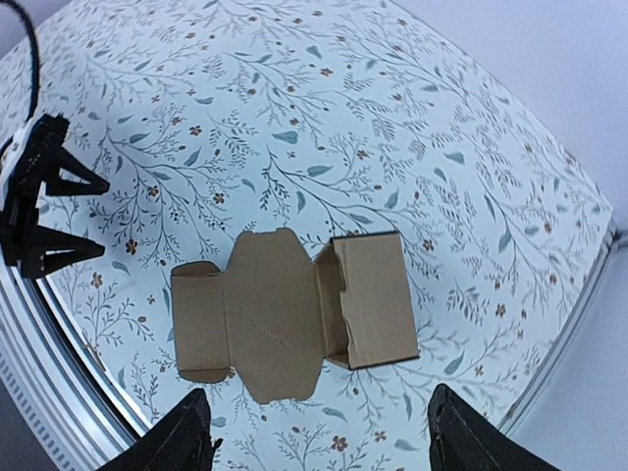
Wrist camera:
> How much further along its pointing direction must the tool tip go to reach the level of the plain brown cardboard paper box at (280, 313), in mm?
Roughly 218 millimetres
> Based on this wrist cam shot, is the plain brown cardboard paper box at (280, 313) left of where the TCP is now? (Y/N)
Y
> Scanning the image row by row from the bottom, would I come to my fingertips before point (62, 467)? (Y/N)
N
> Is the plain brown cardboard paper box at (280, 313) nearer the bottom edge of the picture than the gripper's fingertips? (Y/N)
N
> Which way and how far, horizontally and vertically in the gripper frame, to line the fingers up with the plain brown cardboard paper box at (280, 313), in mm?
Left by 38 millimetres, then down by 135 millimetres
